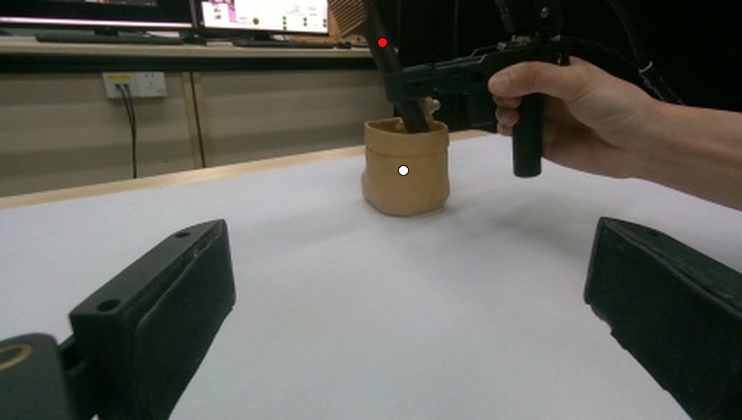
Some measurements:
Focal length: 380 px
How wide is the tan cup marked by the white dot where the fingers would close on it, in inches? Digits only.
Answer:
2.9
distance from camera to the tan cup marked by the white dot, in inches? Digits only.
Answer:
12.9
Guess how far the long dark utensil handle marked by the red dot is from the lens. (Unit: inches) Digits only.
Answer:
12.1
